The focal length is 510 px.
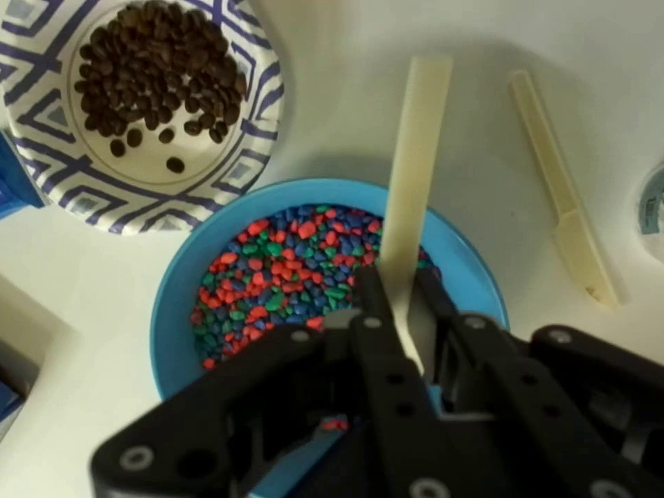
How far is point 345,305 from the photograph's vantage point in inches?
10.68

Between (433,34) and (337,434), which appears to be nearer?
(433,34)

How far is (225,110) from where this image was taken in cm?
28.2

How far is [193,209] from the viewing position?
0.869ft

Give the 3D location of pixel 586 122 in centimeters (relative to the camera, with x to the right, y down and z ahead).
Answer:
(13.6, -6.8, 28.2)

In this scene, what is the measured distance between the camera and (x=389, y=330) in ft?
0.413

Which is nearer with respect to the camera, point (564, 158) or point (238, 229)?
point (238, 229)

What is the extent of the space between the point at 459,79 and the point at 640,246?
13.8cm

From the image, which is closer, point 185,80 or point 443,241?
point 443,241

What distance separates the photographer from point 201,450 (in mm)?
85

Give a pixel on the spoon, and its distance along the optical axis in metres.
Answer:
[412,173], 0.157 metres

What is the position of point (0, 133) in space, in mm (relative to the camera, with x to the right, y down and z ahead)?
(-192, -67, 283)

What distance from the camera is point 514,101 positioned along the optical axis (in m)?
0.280

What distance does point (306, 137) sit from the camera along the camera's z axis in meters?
0.289

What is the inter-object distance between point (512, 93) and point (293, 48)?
120mm

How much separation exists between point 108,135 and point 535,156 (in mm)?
241

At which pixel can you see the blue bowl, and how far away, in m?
(174,311), 0.256 m

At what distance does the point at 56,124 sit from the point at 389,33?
0.189 m

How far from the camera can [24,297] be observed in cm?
31.6
